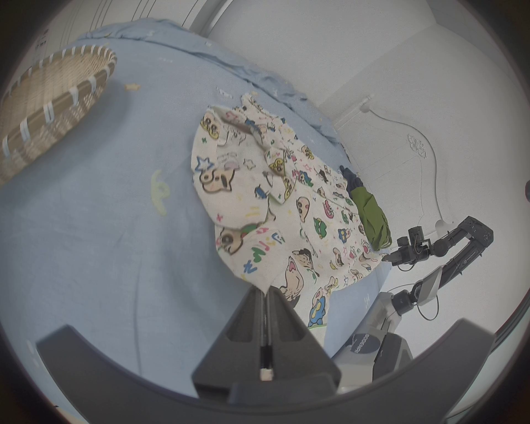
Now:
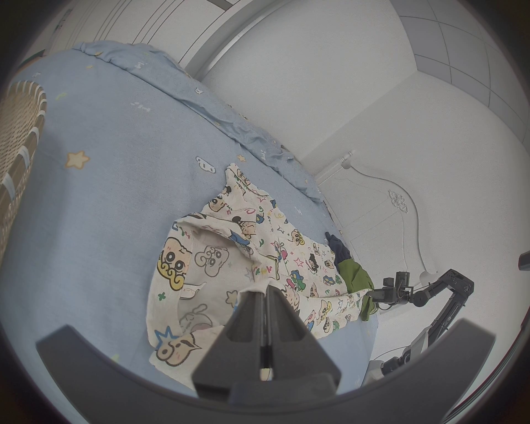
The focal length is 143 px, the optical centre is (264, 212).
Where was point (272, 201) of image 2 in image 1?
[282, 119]
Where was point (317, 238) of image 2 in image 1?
[330, 165]
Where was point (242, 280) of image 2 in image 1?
[256, 157]
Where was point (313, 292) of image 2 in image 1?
[321, 193]
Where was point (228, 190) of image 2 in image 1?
[244, 108]
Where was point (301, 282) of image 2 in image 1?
[310, 182]
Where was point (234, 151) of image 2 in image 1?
[247, 88]
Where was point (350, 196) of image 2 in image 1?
[369, 140]
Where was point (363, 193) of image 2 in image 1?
[381, 137]
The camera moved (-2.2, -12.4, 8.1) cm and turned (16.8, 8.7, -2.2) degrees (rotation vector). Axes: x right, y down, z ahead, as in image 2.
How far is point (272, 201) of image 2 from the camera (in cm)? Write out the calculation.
Same point in image 1: (282, 119)
Lens distortion: too large to triangulate
Depth ≈ 36.1 cm
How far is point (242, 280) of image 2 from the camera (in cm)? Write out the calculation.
Same point in image 1: (256, 157)
Lens distortion: too large to triangulate
Depth ≈ 19.1 cm
